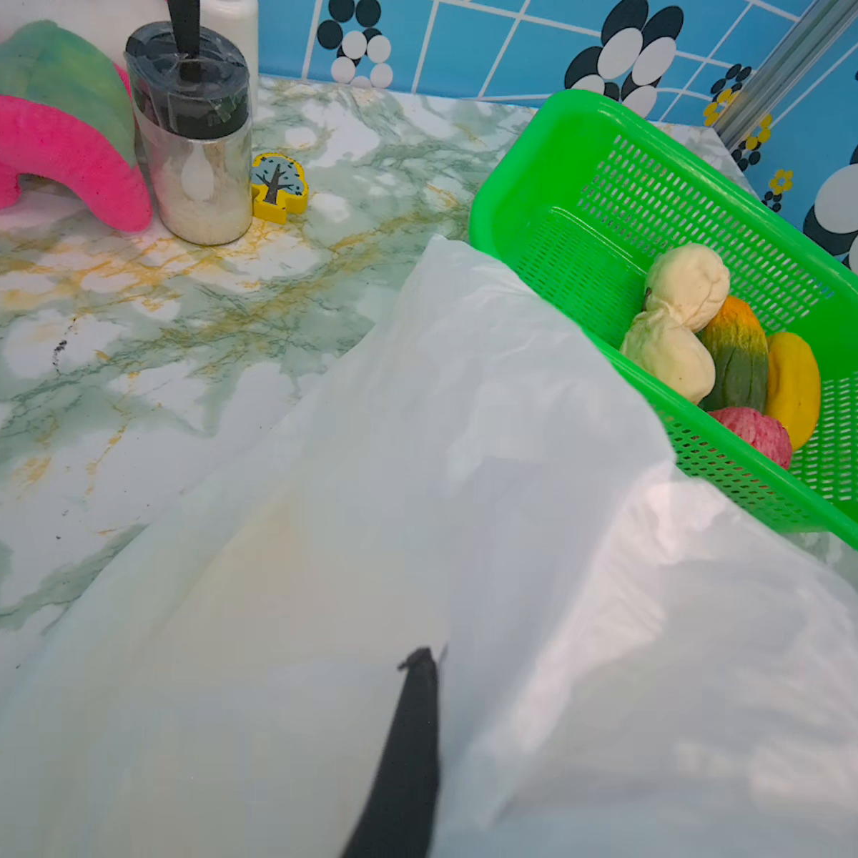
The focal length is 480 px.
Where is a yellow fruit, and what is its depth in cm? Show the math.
Location: (793, 370)
Edge pixels: (767, 390), (821, 392)
Size in pixels = sqrt((821 - 767)**2 + (392 - 390)**2) = 54 px
Real size ~ 4.7 cm
Distance from the camera = focal length * real size / size in pixels = 480 * 4.7 / 54 = 41.8 cm
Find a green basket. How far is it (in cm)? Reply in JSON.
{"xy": [598, 191], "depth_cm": 47.3}
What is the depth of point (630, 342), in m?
0.40
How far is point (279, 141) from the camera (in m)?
0.42
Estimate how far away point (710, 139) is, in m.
0.69
